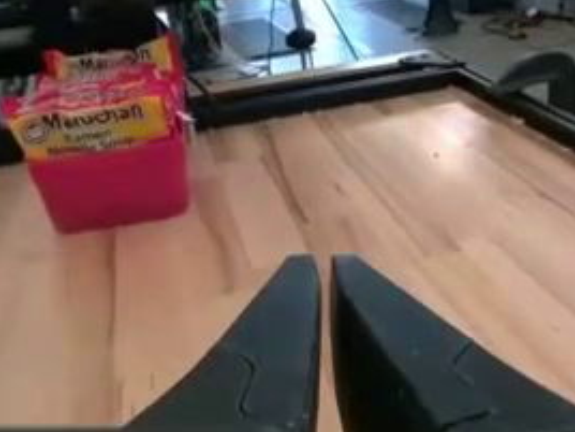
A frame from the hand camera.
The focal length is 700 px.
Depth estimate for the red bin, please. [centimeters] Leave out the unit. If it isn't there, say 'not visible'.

54.2

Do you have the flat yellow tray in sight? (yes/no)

No.

